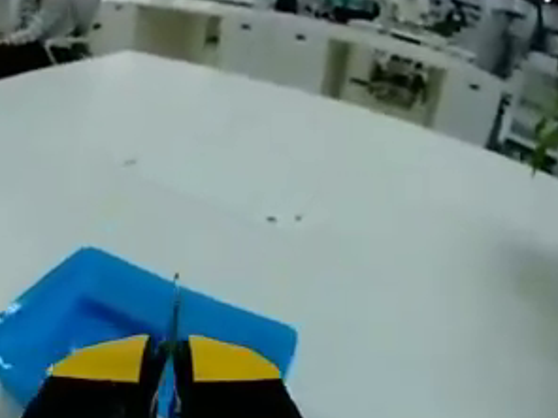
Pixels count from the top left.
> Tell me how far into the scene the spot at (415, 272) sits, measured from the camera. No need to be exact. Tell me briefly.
The camera sees the spot at (415, 272) at a depth of 16 in.
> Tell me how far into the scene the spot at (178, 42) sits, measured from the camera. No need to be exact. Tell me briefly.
The camera sees the spot at (178, 42) at a depth of 132 in.
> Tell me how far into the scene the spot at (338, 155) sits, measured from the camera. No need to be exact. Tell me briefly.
The camera sees the spot at (338, 155) at a depth of 25 in.
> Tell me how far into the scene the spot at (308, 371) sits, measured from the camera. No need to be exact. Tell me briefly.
The camera sees the spot at (308, 371) at a depth of 11 in.
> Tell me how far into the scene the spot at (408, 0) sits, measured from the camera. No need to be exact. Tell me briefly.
The camera sees the spot at (408, 0) at a depth of 178 in.
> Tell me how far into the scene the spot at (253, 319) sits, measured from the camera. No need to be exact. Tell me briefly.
The camera sees the spot at (253, 319) at a depth of 10 in.
